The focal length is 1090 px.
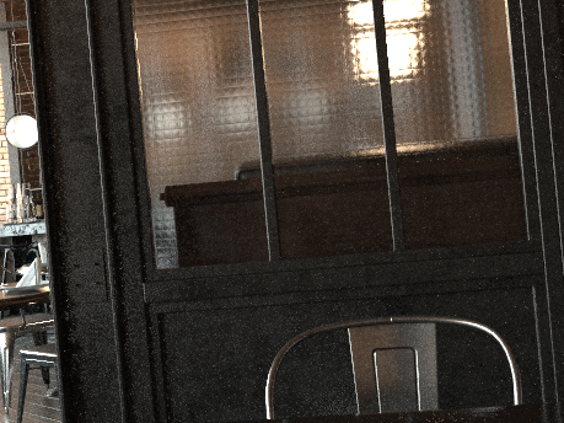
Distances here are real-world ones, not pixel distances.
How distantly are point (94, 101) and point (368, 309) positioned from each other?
874 millimetres

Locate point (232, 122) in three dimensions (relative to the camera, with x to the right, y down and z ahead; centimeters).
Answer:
(-13, -23, 275)

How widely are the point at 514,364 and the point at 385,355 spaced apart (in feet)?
0.90

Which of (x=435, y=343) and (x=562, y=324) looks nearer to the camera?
(x=435, y=343)

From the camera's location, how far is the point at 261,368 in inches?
109

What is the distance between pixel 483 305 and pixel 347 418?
40.8 inches

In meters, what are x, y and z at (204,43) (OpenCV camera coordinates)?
(-0.20, -0.43, 2.75)

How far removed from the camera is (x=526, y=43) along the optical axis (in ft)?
8.71

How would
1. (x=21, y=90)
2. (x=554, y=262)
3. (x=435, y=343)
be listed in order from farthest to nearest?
1. (x=21, y=90)
2. (x=554, y=262)
3. (x=435, y=343)

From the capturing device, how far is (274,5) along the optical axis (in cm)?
273

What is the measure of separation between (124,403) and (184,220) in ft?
1.60

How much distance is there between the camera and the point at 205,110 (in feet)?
9.05

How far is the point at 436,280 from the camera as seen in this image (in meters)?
2.70

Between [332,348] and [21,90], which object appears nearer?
[332,348]

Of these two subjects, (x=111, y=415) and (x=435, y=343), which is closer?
(x=435, y=343)

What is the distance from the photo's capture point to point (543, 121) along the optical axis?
8.72 ft

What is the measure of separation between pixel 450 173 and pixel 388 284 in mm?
312

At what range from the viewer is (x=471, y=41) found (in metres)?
2.69

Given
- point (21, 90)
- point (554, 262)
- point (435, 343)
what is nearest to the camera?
point (435, 343)

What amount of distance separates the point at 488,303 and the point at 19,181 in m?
10.6

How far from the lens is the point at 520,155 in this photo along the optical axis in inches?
106

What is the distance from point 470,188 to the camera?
107 inches

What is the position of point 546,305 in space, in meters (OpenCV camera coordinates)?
(0.64, 0.23, 2.69)
